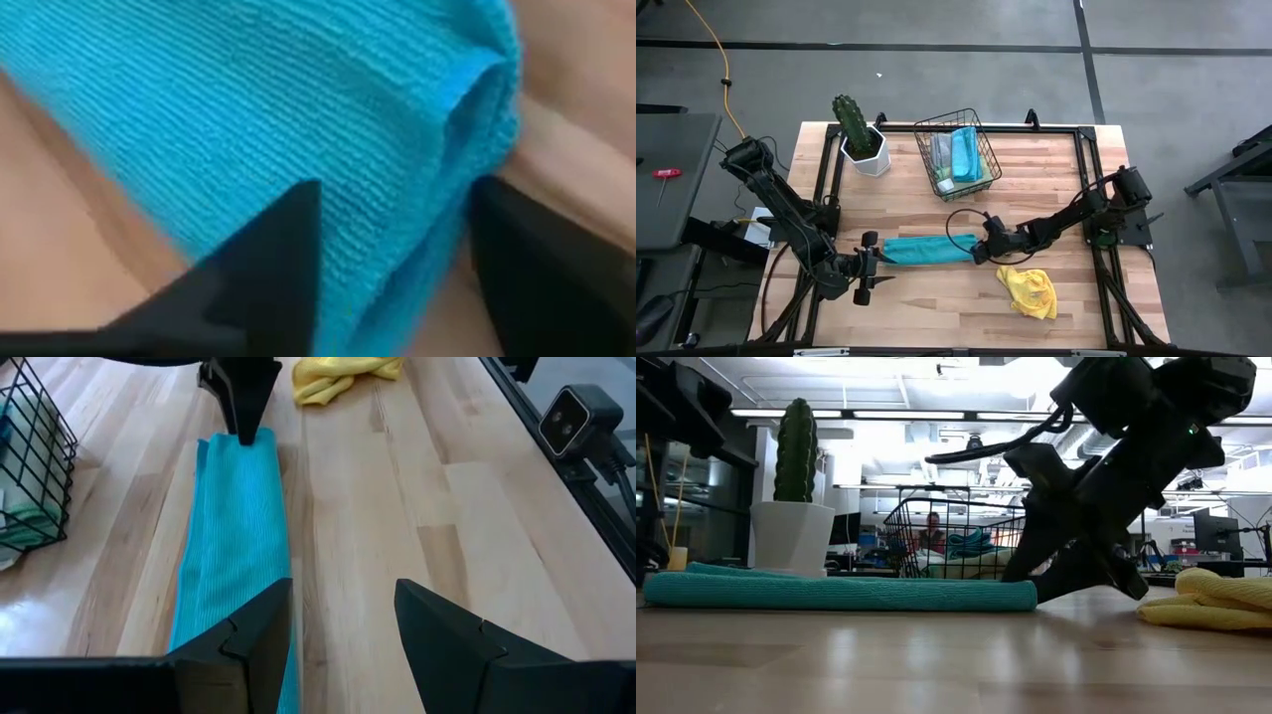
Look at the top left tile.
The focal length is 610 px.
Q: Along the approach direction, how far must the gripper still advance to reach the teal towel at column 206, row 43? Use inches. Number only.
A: 1.1
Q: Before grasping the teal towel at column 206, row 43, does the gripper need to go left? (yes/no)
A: Yes.
